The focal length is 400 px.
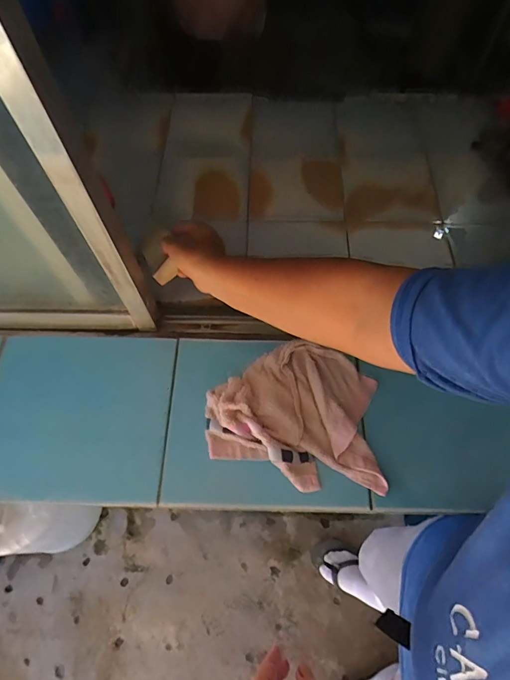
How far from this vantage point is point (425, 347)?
12.84 inches

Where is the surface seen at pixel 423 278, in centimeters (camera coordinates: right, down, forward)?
(14.9, -5.5, 34.9)

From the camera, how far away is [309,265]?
18.32 inches

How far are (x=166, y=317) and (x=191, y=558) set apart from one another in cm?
99.1

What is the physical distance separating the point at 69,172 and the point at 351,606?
1.417 metres

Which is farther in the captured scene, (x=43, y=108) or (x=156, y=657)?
(x=156, y=657)

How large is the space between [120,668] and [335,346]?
4.413 feet

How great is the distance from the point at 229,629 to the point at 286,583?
225mm

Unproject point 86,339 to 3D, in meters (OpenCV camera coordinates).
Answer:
(-0.283, -0.001, 0.667)

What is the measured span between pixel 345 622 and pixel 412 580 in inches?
34.14

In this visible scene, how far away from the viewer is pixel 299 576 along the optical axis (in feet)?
4.310

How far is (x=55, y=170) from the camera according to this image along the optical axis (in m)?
0.392

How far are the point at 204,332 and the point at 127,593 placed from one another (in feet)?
3.572

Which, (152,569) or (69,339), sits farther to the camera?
(152,569)

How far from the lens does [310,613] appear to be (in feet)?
4.157

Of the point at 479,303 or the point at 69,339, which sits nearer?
the point at 479,303

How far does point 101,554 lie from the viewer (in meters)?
1.350

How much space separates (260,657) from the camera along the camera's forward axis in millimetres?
1223

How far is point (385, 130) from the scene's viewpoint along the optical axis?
1.002 m

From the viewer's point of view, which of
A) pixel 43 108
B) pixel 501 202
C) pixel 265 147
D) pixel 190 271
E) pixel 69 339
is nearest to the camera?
pixel 43 108

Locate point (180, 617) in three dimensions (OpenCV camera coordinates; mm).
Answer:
(-241, 893, 1272)

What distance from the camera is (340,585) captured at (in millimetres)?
1258

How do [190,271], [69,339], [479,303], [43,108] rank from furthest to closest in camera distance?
[69,339], [190,271], [43,108], [479,303]
